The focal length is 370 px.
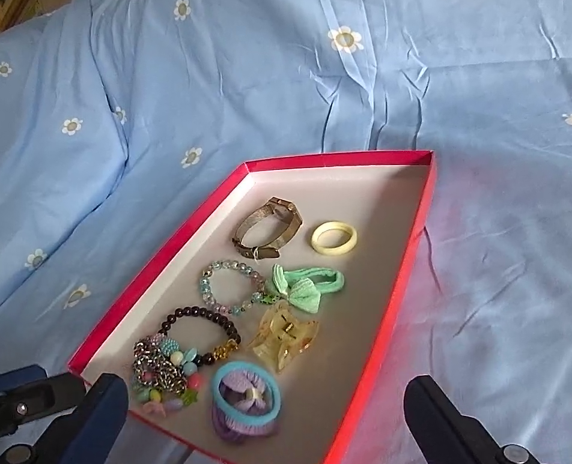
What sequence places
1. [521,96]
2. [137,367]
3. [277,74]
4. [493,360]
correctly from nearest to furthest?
1. [493,360]
2. [137,367]
3. [521,96]
4. [277,74]

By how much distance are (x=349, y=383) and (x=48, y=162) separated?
761 mm

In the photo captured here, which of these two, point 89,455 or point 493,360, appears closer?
point 89,455

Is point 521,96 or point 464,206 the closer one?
point 464,206

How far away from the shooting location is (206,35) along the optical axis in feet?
1.894

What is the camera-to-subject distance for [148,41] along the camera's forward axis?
0.648m

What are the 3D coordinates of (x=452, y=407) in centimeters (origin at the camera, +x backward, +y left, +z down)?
(-8.1, -4.4, 4.4)

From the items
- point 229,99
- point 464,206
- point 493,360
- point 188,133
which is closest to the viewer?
point 493,360

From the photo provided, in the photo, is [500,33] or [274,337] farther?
[500,33]

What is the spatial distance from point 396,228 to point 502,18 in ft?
1.192

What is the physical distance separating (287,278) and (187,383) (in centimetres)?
9.8

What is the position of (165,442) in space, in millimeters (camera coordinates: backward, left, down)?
(-189, 72, 126)

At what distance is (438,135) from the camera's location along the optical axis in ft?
1.179

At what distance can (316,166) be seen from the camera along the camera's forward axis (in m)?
0.371

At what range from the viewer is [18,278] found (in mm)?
539

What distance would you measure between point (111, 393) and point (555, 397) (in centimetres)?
18.4

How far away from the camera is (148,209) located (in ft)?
1.806

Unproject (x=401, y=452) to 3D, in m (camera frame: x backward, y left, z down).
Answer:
(-0.140, -0.054, 0.097)

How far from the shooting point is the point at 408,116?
1.419 feet

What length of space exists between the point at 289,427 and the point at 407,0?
52.9 centimetres

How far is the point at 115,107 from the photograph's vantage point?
0.759 metres

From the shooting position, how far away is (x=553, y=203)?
0.760 ft

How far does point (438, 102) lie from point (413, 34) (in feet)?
0.366
